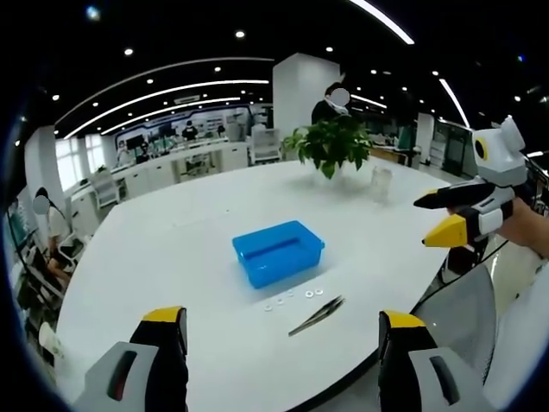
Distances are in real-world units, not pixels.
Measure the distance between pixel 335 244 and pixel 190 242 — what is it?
397 mm

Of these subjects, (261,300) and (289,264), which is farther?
(289,264)

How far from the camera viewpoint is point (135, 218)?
63.8 cm

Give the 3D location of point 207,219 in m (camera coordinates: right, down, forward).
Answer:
(-0.226, 0.044, 0.586)

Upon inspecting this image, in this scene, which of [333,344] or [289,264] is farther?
[289,264]

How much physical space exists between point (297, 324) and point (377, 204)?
0.57 metres

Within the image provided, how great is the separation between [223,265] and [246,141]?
3.22m

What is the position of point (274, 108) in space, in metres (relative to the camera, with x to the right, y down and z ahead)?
(-0.015, -2.058, 3.451)

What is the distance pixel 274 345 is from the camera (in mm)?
218

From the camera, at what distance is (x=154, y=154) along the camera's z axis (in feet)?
14.26

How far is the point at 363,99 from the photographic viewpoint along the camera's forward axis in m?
4.04

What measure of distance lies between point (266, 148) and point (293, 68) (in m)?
1.61

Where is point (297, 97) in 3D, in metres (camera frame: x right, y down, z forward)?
(0.364, -1.890, 2.735)

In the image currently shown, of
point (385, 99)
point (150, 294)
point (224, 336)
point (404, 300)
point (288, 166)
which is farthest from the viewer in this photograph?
point (385, 99)

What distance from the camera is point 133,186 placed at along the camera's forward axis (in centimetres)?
207.0

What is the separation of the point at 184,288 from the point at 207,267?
0.259 feet

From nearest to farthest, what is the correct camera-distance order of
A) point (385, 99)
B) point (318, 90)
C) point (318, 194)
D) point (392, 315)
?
point (392, 315)
point (318, 194)
point (318, 90)
point (385, 99)

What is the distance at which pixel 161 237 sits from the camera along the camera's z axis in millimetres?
503

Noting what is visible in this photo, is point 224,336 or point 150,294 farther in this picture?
point 150,294

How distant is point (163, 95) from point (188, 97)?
30.38 inches

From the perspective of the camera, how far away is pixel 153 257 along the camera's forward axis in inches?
16.27

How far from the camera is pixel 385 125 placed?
4.33 metres

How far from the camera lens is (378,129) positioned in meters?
4.38
